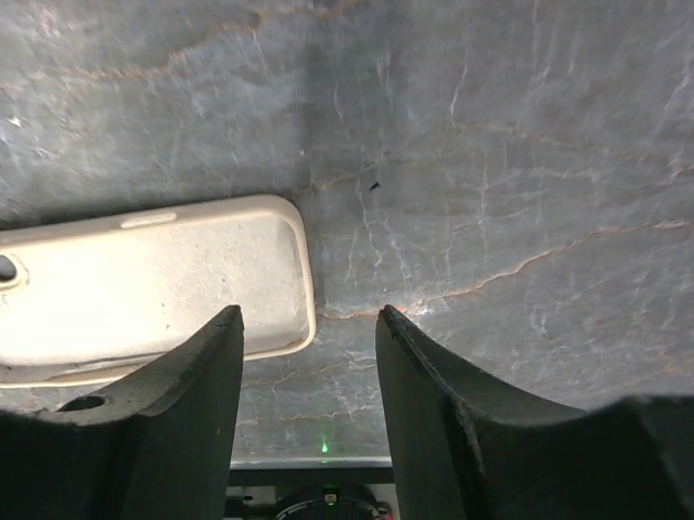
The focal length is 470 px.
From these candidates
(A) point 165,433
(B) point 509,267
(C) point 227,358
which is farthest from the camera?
(B) point 509,267

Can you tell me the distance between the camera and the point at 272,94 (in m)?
0.149

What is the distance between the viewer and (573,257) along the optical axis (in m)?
0.211

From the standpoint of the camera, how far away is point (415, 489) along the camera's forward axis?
0.094 meters

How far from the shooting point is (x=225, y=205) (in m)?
0.162

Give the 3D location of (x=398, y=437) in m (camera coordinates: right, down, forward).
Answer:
(0.012, 0.041, 0.110)

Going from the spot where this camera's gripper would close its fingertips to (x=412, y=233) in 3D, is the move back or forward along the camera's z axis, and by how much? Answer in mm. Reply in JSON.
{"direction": "forward", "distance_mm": 41}

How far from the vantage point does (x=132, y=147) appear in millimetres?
152

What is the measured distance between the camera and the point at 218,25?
134 mm

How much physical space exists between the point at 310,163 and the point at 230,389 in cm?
8.4

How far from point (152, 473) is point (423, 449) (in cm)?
4.8

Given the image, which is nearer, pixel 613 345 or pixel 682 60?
pixel 682 60

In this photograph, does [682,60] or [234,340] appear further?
[682,60]

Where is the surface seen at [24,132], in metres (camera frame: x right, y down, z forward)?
(-0.104, -0.041, 0.143)

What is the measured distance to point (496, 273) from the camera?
210 millimetres

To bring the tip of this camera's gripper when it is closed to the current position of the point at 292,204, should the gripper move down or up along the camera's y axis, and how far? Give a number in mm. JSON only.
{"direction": "up", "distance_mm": 38}

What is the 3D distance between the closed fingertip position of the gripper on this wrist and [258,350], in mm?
75

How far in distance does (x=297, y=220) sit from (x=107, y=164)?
0.068 m

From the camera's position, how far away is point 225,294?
191mm

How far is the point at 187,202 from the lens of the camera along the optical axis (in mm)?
167

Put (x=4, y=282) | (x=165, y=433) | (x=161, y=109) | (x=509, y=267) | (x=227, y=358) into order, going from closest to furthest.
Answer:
(x=165, y=433), (x=227, y=358), (x=161, y=109), (x=4, y=282), (x=509, y=267)

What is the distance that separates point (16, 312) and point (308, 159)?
13.5 centimetres

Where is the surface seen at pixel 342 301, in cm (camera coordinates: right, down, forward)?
(-0.3, 1.8, 20.7)

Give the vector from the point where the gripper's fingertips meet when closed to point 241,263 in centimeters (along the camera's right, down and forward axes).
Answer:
(-3.0, -1.6, 3.3)

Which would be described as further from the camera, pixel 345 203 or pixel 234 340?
pixel 345 203

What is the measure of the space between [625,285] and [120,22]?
231 millimetres

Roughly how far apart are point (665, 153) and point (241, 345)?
0.172 m
